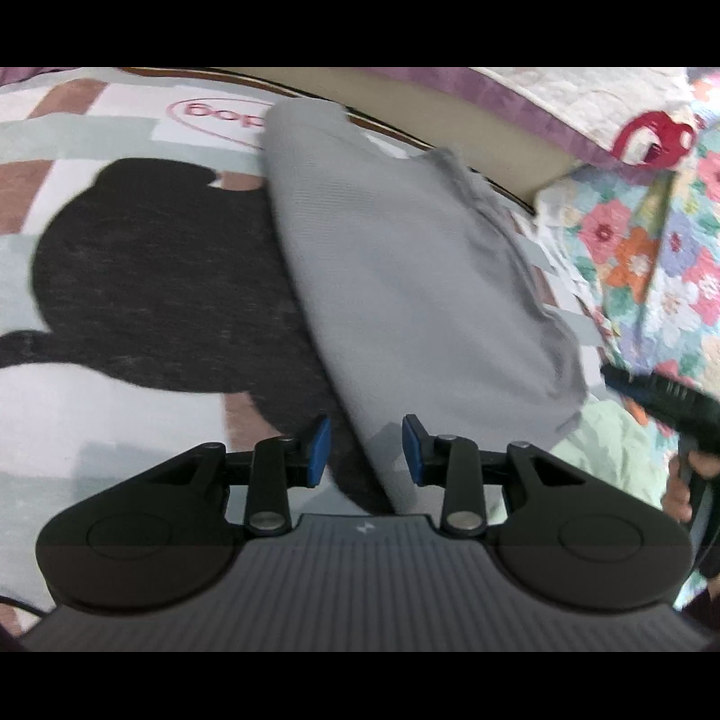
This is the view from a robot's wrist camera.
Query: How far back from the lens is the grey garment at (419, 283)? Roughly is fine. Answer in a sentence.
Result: Its depth is about 240 millimetres.
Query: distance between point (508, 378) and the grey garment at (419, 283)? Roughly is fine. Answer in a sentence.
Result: My estimate is 104 millimetres.
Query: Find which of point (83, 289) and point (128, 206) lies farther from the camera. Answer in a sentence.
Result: Point (128, 206) is further.
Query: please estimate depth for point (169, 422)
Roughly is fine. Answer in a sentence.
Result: It's roughly 132 millimetres from the lens.
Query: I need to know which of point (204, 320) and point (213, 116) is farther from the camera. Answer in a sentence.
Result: Point (213, 116) is the more distant one.
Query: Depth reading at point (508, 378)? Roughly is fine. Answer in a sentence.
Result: Point (508, 378) sits about 250 millimetres away.
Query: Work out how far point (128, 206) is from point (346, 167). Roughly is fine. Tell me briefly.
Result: 158 millimetres or so.
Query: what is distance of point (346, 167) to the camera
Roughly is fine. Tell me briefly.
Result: Roughly 229 millimetres from the viewpoint.
